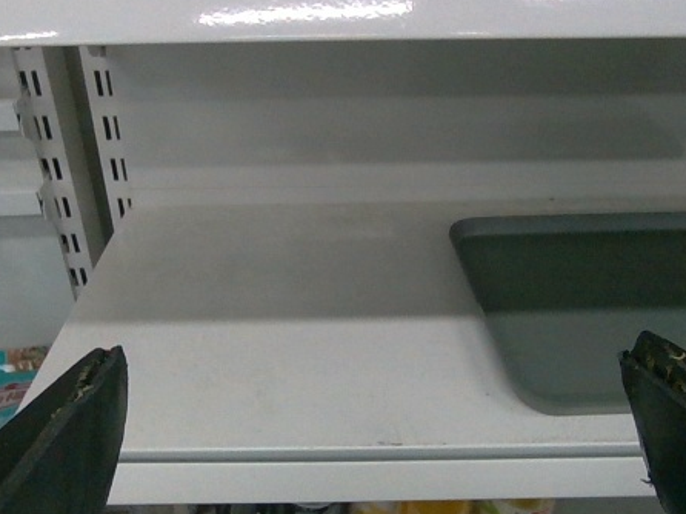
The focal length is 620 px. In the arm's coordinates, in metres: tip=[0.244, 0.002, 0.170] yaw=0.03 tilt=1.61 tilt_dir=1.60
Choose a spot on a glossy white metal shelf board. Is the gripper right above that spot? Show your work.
Glossy white metal shelf board: at (271, 319)
Spot straight below the gripper: below the picture
Error right in the picture ≈ -0.046 m
Error up in the picture ≈ 0.343 m
Picture right, in the arm's axes = (cos(yaw), sin(yaw)) = (cos(0.03), sin(0.03)) = (1.000, 0.030)
Picture up, in the arm's axes = (-sin(yaw), cos(yaw)) = (-0.030, 1.000)
Move = error right * picture right + error up * picture up = -0.046 * (1.000, 0.030) + 0.343 * (-0.030, 1.000) = (-0.056, 0.342) m
Goal = tip + move = (0.244, 0.002) + (-0.056, 0.342) = (0.188, 0.344) m
Distance to move = sqrt((-0.056)^2 + 0.342^2) = 0.347 m
Lined up (within 0.02 m)? 0.347 >= 0.02, so no
